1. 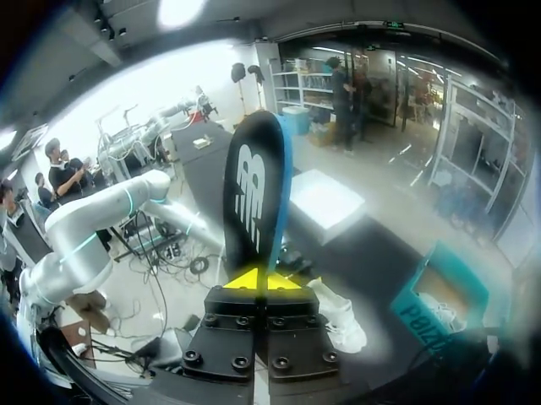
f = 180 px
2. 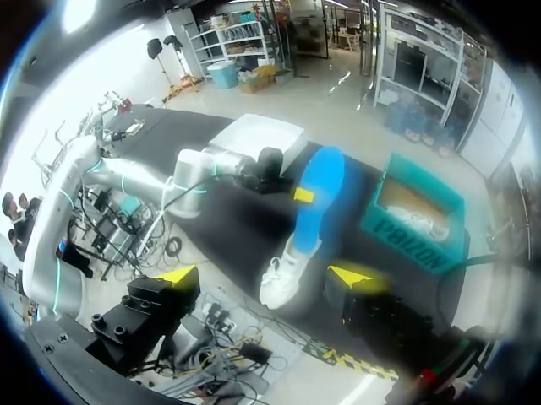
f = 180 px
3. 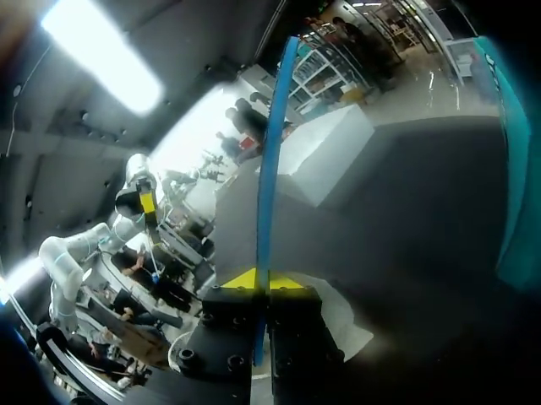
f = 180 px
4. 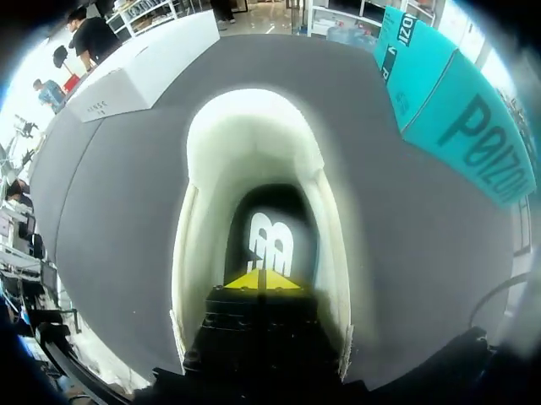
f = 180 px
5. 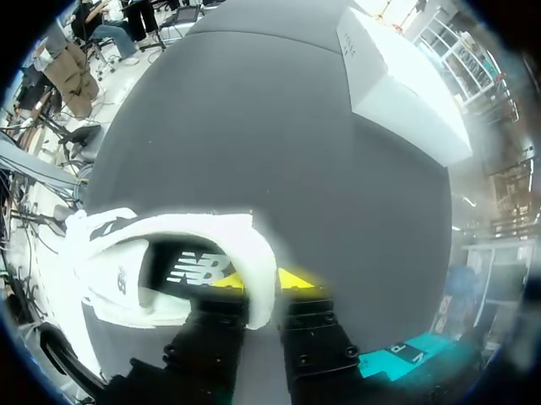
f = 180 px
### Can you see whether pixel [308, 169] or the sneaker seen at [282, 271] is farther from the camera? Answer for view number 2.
The sneaker seen at [282, 271] is more distant.

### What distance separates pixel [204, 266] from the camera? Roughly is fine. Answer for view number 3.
It's roughly 73 inches from the lens.

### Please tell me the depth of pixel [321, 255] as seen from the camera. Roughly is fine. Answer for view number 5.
It's 8 inches away.

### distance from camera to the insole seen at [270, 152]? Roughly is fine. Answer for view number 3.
I'd say 3 inches.

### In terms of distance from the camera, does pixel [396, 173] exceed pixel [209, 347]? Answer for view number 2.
no

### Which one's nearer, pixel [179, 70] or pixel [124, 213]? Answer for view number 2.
Pixel [124, 213], it seems.

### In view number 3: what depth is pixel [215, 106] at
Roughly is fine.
Roughly 160 inches from the viewpoint.

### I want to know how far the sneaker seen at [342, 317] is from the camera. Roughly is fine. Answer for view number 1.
16 inches from the camera.

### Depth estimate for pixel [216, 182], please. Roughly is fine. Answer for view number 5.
That's 8 inches.

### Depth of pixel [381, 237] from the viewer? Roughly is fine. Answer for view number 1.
26 inches from the camera.

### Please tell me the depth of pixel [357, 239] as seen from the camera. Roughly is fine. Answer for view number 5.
About 8 inches.

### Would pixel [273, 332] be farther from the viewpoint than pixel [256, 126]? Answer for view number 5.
no

